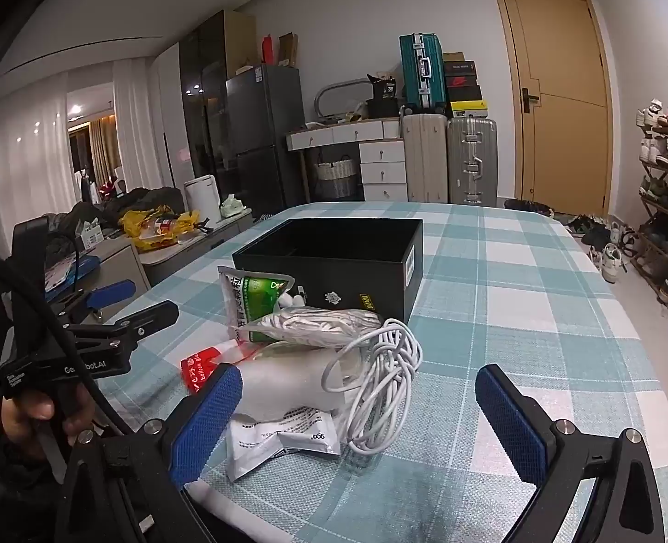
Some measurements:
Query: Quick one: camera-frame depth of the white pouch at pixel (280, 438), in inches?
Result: I'd say 5.9 in.
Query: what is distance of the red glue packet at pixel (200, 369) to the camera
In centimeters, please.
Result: I'd estimate 20.4 cm.
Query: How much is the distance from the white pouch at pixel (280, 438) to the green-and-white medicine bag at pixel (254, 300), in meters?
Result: It's about 0.119 m.
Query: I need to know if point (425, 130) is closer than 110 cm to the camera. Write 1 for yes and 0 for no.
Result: 0
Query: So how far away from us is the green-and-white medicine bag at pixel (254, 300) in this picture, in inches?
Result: It's 9.2 in away.
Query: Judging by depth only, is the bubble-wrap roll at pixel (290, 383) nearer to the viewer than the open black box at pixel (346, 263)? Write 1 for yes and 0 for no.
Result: 1
